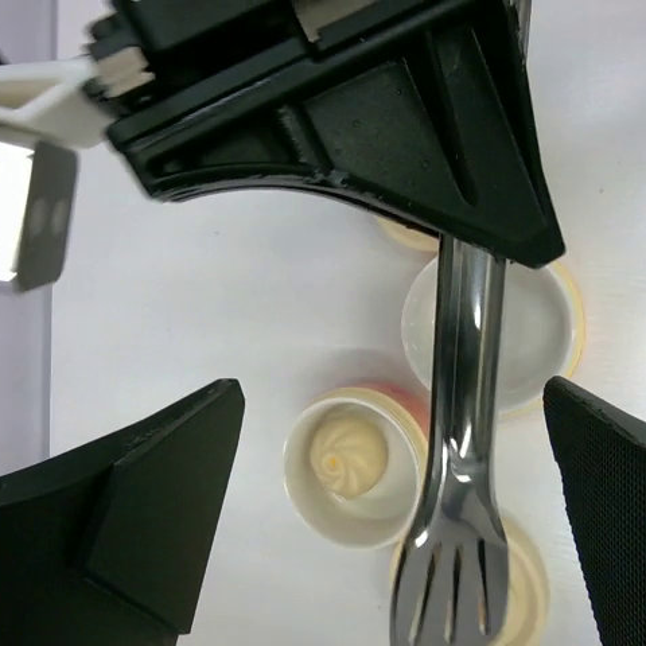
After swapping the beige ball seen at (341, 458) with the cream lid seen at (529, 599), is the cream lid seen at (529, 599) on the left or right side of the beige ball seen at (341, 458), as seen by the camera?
left

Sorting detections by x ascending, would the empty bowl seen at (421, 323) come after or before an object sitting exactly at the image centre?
after

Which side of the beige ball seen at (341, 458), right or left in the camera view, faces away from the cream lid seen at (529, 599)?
left

